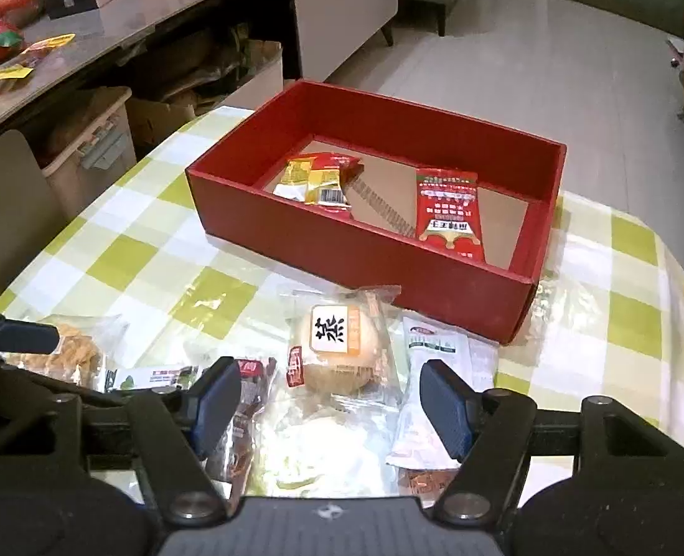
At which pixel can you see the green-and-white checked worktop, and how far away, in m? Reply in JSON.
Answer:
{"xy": [176, 257], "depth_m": 0.392}

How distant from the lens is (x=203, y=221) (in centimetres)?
39.6

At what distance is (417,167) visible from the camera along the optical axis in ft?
1.497

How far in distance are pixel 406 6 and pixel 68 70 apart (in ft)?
4.573

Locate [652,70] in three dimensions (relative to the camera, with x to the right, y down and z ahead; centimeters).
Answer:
(111.4, -72.2, 126.0)

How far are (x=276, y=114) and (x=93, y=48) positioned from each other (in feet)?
0.765

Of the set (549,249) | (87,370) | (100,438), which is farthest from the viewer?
(549,249)

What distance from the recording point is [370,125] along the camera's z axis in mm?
458

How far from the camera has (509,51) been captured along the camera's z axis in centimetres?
126.9

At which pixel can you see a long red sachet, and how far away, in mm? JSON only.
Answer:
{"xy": [450, 213], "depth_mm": 395}

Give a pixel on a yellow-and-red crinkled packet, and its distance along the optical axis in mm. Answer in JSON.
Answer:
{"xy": [322, 181], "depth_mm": 408}

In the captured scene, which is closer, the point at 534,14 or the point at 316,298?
the point at 316,298

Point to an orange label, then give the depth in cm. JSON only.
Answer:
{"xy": [343, 345], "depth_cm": 28.7}

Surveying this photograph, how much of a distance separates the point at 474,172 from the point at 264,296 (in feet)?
0.776

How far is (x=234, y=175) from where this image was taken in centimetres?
41.4

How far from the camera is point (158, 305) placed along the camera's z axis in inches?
14.11

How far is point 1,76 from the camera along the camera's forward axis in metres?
0.353

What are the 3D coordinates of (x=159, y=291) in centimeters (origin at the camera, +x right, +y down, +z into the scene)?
(-15.2, 1.2, 36.8)

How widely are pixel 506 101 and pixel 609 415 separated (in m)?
1.148

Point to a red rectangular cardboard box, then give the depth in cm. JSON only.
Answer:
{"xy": [356, 257], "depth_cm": 33.0}

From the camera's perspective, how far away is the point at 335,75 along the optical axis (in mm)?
1149

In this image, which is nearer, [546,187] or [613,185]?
[546,187]
